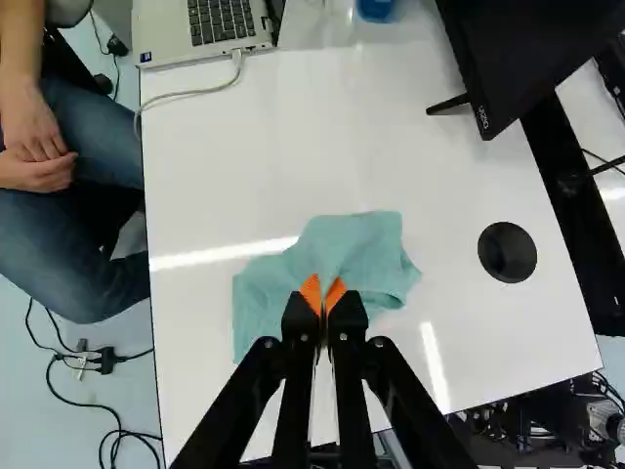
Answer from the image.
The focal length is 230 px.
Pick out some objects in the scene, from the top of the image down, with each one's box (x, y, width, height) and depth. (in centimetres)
- silver laptop: [132, 0, 141, 67], 36.6 cm
- black monitor: [437, 0, 188, 140], 26.1 cm
- white cable: [134, 49, 110, 92], 36.6 cm
- black power cable: [46, 355, 116, 114], 95.0 cm

